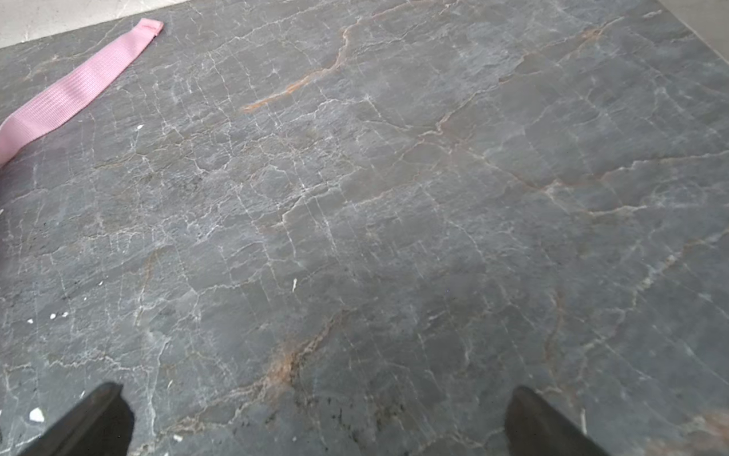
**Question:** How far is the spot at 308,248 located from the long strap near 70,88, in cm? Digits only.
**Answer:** 24.7

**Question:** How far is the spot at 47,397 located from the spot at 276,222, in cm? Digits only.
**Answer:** 13.7

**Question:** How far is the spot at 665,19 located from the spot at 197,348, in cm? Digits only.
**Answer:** 33.8

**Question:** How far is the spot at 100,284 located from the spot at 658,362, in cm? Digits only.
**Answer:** 26.6

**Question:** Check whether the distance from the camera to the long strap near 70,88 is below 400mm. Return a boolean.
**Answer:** True

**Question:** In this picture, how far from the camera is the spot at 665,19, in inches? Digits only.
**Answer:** 10.3

